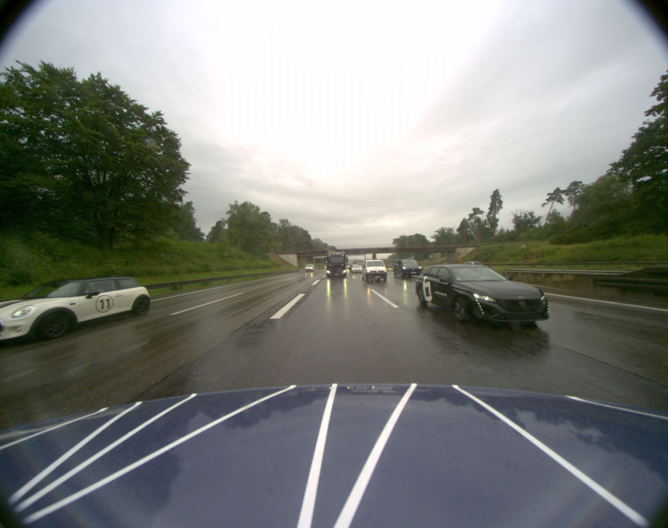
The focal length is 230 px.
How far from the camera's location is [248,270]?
116 ft

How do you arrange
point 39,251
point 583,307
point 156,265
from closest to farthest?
point 583,307 → point 39,251 → point 156,265

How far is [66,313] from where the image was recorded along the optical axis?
228 inches

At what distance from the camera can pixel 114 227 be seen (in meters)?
18.4

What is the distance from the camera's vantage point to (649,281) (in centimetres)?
540

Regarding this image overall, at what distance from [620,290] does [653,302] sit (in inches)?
188

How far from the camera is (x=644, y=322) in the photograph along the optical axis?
18.6ft

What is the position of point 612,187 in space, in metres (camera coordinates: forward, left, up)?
(41.53, -49.12, 14.01)

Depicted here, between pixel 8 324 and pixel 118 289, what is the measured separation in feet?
7.72

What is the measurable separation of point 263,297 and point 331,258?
19.0 metres

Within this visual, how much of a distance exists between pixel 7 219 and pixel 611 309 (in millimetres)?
32687

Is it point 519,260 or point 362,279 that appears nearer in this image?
point 362,279

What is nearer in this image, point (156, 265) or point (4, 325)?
point (4, 325)

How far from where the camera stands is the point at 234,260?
114 ft

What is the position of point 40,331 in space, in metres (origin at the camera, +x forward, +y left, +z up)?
(5.33, 6.71, -1.48)

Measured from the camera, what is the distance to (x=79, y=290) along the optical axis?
7367 mm

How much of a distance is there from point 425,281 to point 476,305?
2.77 metres

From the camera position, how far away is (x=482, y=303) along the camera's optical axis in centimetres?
552

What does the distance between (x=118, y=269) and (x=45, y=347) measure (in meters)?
12.9

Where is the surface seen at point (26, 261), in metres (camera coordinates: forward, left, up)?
(13.06, 17.18, 0.31)

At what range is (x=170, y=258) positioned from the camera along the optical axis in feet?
75.5

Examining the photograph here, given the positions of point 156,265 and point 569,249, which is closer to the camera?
point 156,265

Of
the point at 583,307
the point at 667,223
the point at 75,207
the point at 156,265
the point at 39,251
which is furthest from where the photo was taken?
the point at 667,223
